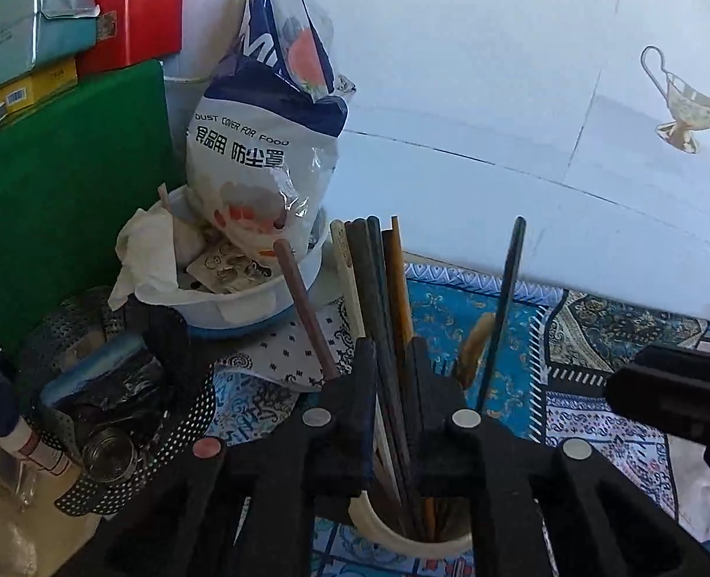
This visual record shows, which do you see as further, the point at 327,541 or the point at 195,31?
the point at 195,31

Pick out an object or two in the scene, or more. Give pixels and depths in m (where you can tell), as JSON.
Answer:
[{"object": "plastic bag", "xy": [269, 126], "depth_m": 0.231}, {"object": "green board", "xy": [42, 185]}, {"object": "white cup", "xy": [379, 522], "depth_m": 0.163}, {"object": "white tub", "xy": [253, 300], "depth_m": 0.267}]

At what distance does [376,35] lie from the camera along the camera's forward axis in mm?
251

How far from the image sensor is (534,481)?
6.4cm

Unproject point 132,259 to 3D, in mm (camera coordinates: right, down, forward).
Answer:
(-186, -19, 256)

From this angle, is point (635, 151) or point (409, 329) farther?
point (635, 151)

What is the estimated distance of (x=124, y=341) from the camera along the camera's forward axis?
0.264 metres

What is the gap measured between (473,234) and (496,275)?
0.194 feet

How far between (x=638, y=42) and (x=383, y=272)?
11.12 inches

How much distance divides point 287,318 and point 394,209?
6.17 inches

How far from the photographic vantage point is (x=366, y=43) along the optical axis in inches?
10.18

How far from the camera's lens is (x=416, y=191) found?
343mm

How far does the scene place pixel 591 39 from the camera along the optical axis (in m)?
0.187

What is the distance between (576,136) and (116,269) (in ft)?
1.510

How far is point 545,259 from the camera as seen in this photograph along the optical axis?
341mm

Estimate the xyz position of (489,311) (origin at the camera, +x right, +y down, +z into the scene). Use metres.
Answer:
(0.153, 0.028, 0.391)

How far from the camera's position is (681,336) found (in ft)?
1.030
